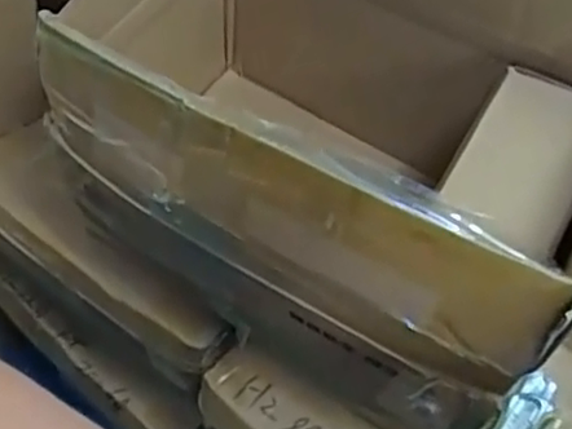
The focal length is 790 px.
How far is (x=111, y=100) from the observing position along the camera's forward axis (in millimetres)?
472

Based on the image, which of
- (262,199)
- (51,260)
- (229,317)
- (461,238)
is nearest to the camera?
(461,238)

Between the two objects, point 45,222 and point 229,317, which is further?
point 45,222

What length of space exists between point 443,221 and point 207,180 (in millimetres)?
140

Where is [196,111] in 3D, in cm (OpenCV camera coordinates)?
(-5.0, -5.8, 43.4)

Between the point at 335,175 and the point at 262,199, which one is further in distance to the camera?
the point at 262,199

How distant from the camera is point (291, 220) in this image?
455 mm

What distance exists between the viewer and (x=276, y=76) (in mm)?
770

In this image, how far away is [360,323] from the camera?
479mm

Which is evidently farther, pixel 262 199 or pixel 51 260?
pixel 51 260

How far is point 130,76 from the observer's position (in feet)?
1.45

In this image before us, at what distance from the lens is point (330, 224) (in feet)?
1.44

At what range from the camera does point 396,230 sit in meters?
0.42

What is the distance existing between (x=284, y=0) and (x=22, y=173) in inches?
11.51

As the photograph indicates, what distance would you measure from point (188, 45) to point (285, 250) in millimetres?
339

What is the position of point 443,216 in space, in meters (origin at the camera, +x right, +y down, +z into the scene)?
(0.076, 0.000, 0.405)

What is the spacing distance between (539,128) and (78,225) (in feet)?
1.31

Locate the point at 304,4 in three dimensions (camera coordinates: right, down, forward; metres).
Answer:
(0.016, -0.182, 0.674)

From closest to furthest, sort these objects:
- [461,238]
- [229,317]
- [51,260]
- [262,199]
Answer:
[461,238], [262,199], [229,317], [51,260]

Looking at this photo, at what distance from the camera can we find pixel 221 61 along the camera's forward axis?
2.525 feet

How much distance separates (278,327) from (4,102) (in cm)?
34.8

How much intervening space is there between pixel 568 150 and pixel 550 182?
1.14 inches

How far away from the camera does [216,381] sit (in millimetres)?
633
